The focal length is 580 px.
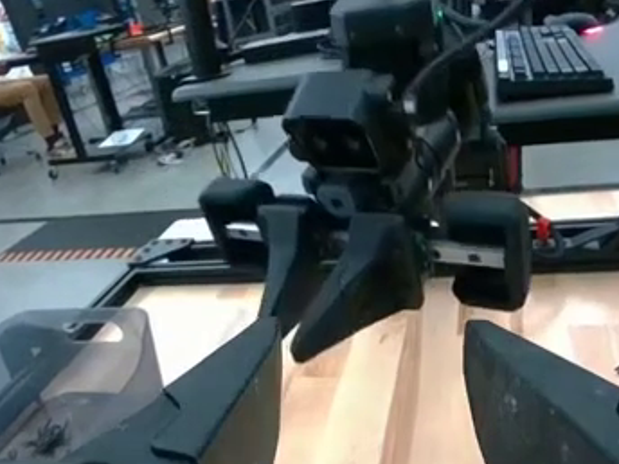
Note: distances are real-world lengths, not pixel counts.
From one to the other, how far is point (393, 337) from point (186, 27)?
70.2 centimetres

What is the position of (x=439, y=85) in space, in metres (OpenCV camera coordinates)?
(0.077, -0.087, 0.345)

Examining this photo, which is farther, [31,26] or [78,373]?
[31,26]

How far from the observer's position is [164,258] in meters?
0.682

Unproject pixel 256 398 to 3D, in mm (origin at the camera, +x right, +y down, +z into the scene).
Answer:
(-7, 23, 80)

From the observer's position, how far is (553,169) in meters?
2.652

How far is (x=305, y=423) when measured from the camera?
0.421 meters

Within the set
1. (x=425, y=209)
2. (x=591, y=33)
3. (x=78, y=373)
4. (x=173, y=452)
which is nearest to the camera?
(x=173, y=452)

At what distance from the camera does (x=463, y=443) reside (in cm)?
37.5

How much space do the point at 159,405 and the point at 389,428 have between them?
14.00 inches

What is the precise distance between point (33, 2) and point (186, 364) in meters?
3.972

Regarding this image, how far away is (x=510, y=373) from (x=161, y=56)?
17.211 feet

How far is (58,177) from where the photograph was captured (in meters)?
4.370

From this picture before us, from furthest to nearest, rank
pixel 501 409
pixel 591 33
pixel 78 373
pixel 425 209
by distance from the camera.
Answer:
1. pixel 591 33
2. pixel 78 373
3. pixel 425 209
4. pixel 501 409

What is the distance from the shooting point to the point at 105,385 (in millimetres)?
490

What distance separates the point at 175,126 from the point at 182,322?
3.984m

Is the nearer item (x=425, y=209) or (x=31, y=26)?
(x=425, y=209)

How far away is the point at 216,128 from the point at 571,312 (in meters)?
0.708

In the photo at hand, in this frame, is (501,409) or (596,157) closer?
(501,409)

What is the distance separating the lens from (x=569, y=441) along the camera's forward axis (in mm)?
69

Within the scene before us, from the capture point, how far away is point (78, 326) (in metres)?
0.490

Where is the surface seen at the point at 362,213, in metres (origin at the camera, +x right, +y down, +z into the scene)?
(0.028, -0.010, 0.313)

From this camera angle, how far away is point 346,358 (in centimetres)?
47.9
